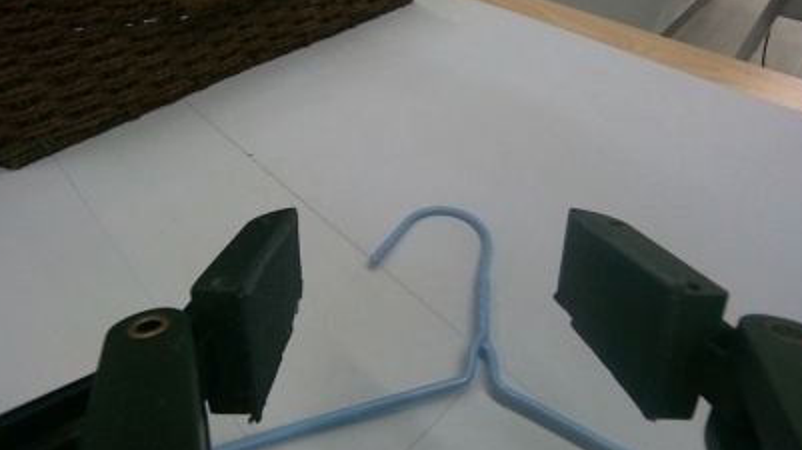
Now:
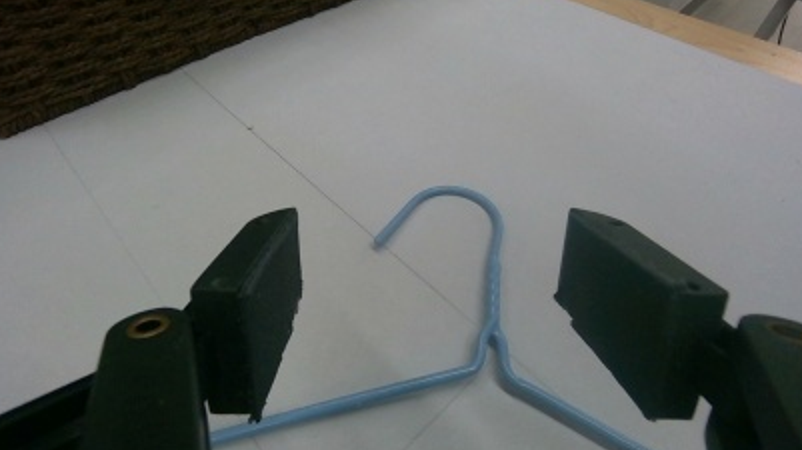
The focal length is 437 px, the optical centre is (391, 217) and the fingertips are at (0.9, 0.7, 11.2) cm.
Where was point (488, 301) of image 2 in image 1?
[478, 316]
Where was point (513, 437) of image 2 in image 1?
[503, 444]
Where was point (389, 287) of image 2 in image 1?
[383, 304]
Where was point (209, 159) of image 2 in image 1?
[211, 185]
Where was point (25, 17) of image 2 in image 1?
[37, 56]
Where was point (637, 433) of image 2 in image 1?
[622, 437]
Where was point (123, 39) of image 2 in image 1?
[128, 73]
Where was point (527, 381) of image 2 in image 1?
[516, 390]
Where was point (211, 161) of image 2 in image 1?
[213, 186]
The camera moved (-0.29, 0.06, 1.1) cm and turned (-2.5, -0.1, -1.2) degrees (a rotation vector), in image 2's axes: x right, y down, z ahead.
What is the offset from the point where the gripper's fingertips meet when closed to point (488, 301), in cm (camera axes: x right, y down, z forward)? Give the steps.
Same point in image 1: (478, 316)
Lens distortion: small
Without the rotation = (478, 316) rotated by (2.5, 0.1, 1.2) degrees = (476, 298)
Shift in x = 476 − 488 = -12 px
Pixels from centre = 476 − 391 = 85 px
Depth = (focal length × move right − pixels from centre × move ahead) ÷ shift = (437 × (-0.29) − 85 × 1.1) ÷ (-12) = (-126.73 − 93.5) ÷ (-12) = -220.23 ÷ (-12) = 18.4 cm
Right of the camera = (x − centre x) × depth ÷ focal length = (488 − 391) × 18.4 ÷ 437 = 4.1 cm
Down from the camera = (y − centre y) × depth ÷ focal length = (301 − 217) × 18.4 ÷ 437 = 3.5 cm
Offset = (right, down, depth) − fingertips = (4.1, 3.5, 18.4) − (0.9, 0.7, 11.2) = (3.2, 2.8, 7.2) cm
If I closed now, would that point be between the fingertips? no
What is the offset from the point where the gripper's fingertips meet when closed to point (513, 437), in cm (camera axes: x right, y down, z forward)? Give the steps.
Same point in image 1: (503, 444)
Lens distortion: small
Without the rotation = (503, 444) rotated by (2.5, 0.1, 1.2) degrees = (497, 423)
Shift in x = 497 − 513 = -16 px
Pixels from centre = 497 − 391 = 106 px
Depth = (focal length × move right − pixels from centre × move ahead) ÷ shift = (437 × (-0.29) − 106 × 1.1) ÷ (-16) = (-126.73 − 116.6) ÷ (-16) = -243.33 ÷ (-16) = 15.2 cm
Right of the camera = (x − centre x) × depth ÷ focal length = (513 − 391) × 15.2 ÷ 437 = 4.2 cm
Down from the camera = (y − centre y) × depth ÷ focal length = (437 − 217) × 15.2 ÷ 437 = 7.7 cm
Offset = (right, down, depth) − fingertips = (4.2, 7.7, 15.2) − (0.9, 0.7, 11.2) = (3.3, 7.0, 4.0) cm
If I closed now, would that point be between the fingertips? no
